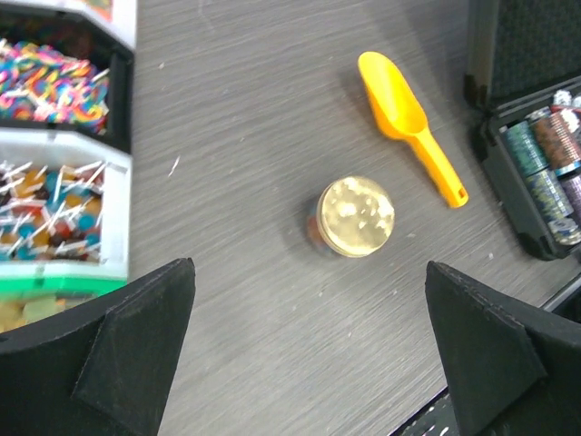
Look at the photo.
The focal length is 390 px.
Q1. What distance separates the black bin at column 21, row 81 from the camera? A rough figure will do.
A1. 0.37 m

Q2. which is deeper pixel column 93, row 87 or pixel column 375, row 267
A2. Pixel column 375, row 267

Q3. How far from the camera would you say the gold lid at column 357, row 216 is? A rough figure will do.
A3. 0.40 m

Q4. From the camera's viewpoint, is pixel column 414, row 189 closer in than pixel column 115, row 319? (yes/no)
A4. No

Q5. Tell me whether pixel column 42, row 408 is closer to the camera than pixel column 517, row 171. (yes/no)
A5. Yes

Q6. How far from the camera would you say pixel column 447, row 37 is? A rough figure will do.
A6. 0.59 m

